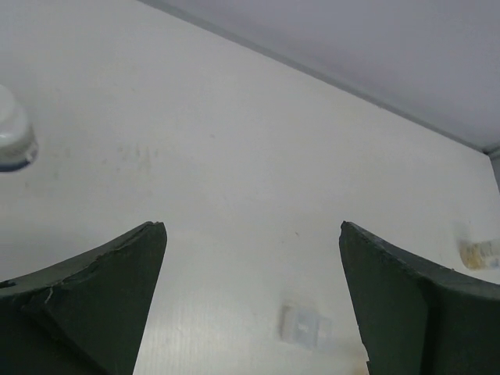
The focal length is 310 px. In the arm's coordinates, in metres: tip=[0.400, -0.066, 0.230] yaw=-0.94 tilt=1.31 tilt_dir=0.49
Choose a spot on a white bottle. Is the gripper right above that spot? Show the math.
White bottle: at (18, 141)
Spot straight below the gripper: (157, 275)
Error right in the picture ≈ -0.140 m
Error up in the picture ≈ 0.095 m
Picture right, in the arm's axes = (cos(yaw), sin(yaw)) = (cos(-0.94), sin(-0.94)) = (0.590, -0.808)
Picture up, in the arm's axes = (-sin(yaw), cos(yaw)) = (0.808, 0.590)
Move = error right * picture right + error up * picture up = -0.140 * (0.590, -0.808) + 0.095 * (0.808, 0.590) = (-0.006, 0.169) m
Target = tip + move = (0.400, -0.066) + (-0.006, 0.169) = (0.394, 0.103) m
Length of the move = sqrt((-0.006)^2 + 0.169^2) = 0.169 m
Lined up (within 0.02 m)? 0.169 >= 0.02, so no
